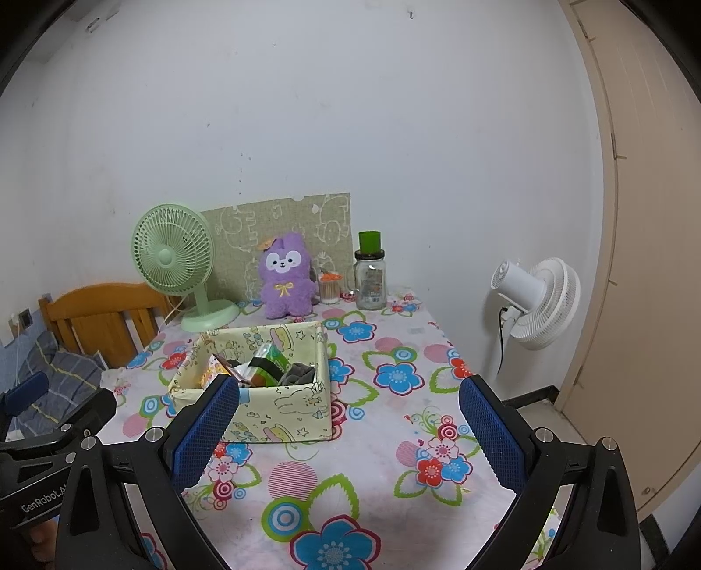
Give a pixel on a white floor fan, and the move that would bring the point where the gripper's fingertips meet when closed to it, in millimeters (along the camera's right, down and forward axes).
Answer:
[537,303], offset (535, -29, 502)

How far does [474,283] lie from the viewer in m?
0.814

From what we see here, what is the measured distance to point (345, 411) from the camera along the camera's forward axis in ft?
1.183

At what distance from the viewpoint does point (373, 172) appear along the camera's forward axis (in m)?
0.670

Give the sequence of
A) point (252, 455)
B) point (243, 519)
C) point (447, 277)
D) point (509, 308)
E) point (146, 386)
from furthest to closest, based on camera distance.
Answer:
point (447, 277) > point (509, 308) > point (146, 386) > point (252, 455) > point (243, 519)

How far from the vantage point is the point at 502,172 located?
2.223 ft

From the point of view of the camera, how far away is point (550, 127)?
0.603 metres

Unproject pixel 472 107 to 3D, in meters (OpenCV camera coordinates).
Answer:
(0.371, -0.577, 0.593)

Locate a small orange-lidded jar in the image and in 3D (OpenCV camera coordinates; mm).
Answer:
(330, 287), at (-48, -32, 697)

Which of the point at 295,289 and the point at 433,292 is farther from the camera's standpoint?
the point at 433,292

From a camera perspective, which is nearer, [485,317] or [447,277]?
[447,277]

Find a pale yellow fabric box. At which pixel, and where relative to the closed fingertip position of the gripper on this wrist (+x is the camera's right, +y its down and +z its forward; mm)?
(281,412), offset (-78, 91, 152)

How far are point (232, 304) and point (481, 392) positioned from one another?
2.363 ft

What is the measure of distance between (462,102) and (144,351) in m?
1.099

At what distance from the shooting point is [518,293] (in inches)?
25.34

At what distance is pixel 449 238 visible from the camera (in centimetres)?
75.4

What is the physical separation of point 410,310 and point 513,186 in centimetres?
54.6

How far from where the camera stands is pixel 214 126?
0.570 m

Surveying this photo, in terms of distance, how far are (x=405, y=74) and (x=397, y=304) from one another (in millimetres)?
660

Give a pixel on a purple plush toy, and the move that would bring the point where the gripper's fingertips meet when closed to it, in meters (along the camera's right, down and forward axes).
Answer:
(287, 276), offset (-0.148, -0.093, 0.511)

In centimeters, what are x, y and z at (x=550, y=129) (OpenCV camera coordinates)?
(71.5, -60.5, 60.6)
